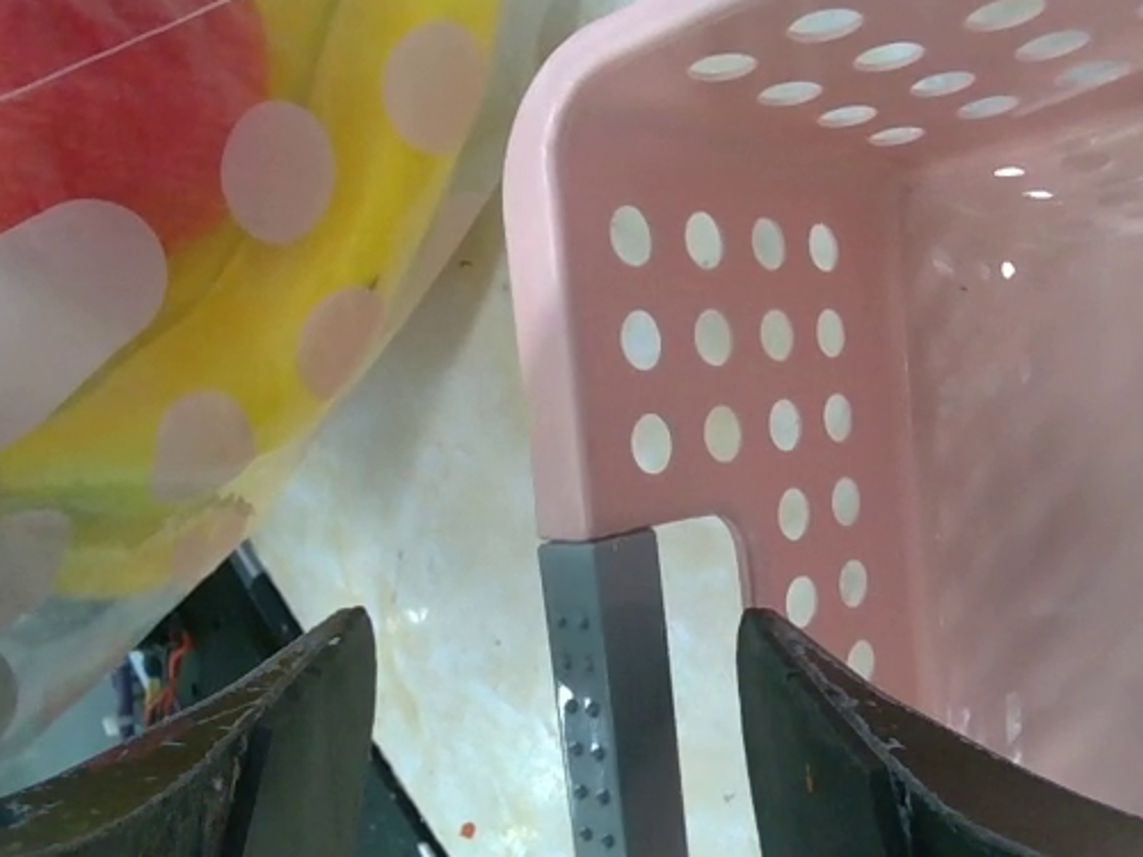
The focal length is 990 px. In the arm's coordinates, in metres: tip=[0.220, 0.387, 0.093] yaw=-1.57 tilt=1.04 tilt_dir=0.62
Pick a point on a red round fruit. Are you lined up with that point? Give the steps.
Red round fruit: at (28, 74)
Going straight down, the gripper lands at: (829, 567)
Error right in the picture: about -0.070 m
Error up in the picture: about 0.085 m
Picture right, in the arm's axes = (cos(yaw), sin(yaw)) = (cos(-1.57), sin(-1.57)) = (0.001, -1.000)
Picture up, in the arm's axes = (-sin(yaw), cos(yaw)) = (1.000, 0.001)
Move = error right * picture right + error up * picture up = -0.070 * (0.001, -1.000) + 0.085 * (1.000, 0.001) = (0.085, 0.070) m
New position = tip + move = (0.220, 0.387) + (0.085, 0.070) = (0.305, 0.457) m
Distance to move = sqrt(0.085^2 + 0.070^2) = 0.110 m
Lined up (within 0.02 m)? 0.110 >= 0.02, so no
